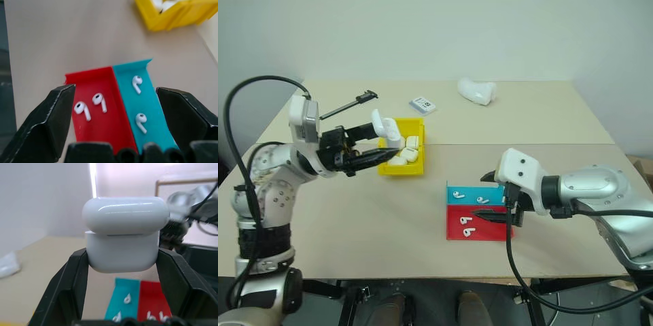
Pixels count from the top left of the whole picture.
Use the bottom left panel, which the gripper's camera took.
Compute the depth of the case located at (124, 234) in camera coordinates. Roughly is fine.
Around 8 centimetres
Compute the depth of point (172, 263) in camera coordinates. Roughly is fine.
Around 7 centimetres
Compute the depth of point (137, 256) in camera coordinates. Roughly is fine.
Around 9 centimetres
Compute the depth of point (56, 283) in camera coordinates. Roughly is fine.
Around 6 centimetres
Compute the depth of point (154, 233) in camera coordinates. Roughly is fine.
Around 8 centimetres
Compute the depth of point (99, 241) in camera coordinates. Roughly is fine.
Around 8 centimetres
